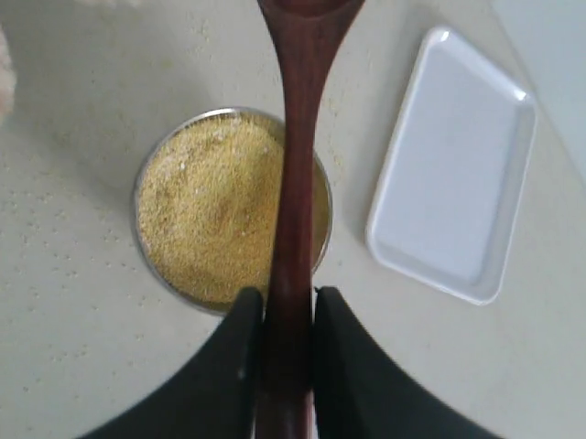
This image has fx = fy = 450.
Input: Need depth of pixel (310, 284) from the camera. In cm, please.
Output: 10.7cm
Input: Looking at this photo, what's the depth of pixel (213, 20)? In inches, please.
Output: 14.0in
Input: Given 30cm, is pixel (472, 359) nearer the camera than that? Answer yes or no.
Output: no
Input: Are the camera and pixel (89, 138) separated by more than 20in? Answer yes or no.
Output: no
